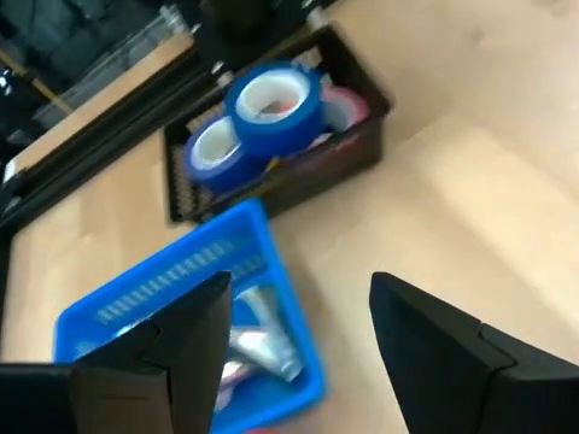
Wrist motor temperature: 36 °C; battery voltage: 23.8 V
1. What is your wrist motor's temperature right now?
My wrist motor is at 36 °C.
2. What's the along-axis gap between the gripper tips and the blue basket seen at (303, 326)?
About 2.0 inches
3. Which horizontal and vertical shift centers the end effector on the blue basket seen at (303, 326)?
Right: 0.3 inches and down: 1.9 inches
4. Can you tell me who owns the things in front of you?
No, I can't tell from a photo
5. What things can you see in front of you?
Tape rolls, a blue basket, a black basket, a wooden surface
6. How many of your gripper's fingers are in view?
Two of my gripper's fingers are in view.
